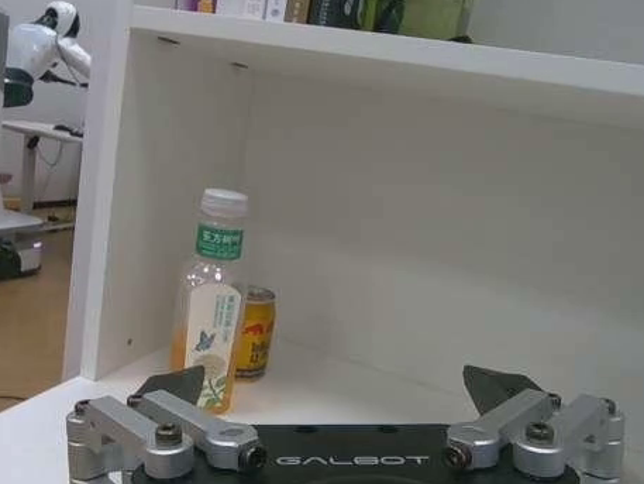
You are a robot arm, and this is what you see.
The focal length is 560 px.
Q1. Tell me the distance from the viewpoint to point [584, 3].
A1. around 22.2 in

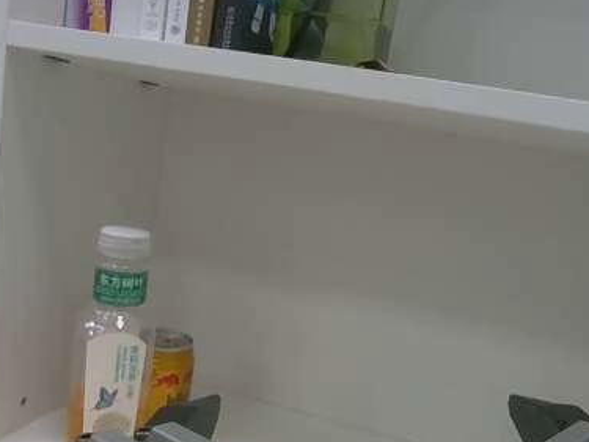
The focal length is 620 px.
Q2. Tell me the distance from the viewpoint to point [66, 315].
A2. around 23.7 in

